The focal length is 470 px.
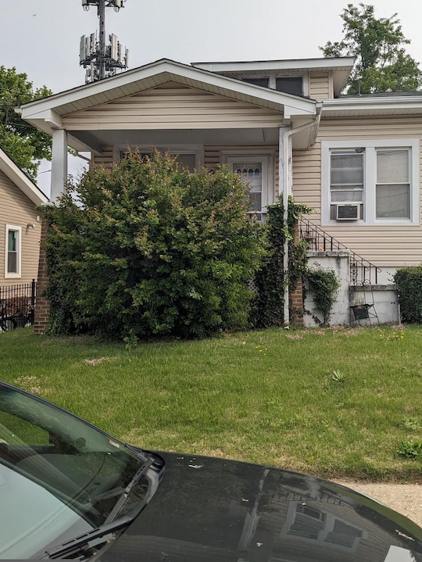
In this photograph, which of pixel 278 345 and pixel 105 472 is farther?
pixel 278 345

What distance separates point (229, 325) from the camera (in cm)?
870

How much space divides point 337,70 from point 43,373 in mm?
10563

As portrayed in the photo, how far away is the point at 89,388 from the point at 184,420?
1518mm

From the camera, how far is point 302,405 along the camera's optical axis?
4.91 metres

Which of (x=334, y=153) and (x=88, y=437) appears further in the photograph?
(x=334, y=153)

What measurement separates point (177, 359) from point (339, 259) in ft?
14.4

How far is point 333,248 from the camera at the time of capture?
11298mm

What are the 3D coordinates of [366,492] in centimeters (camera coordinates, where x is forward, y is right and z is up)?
(353, 115, -156)

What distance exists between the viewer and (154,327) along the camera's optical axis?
7.83 meters

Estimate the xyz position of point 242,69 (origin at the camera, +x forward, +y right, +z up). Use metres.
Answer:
(12.29, 0.84, 5.63)

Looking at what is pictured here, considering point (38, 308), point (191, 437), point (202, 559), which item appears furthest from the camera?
point (38, 308)

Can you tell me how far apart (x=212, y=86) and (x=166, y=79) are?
3.31 feet

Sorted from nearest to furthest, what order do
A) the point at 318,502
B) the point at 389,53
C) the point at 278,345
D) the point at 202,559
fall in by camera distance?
the point at 202,559 → the point at 318,502 → the point at 278,345 → the point at 389,53

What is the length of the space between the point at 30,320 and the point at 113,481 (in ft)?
44.0

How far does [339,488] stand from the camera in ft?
7.90

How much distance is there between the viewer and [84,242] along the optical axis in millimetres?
7809

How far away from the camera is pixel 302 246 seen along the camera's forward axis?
9.23 m

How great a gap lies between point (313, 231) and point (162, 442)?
813 cm

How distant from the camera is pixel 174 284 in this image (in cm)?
766

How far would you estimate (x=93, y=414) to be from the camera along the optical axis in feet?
15.8

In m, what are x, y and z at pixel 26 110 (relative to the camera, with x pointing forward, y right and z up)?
(9.55, -3.77, 3.48)

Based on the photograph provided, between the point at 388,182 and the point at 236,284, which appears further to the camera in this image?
the point at 388,182
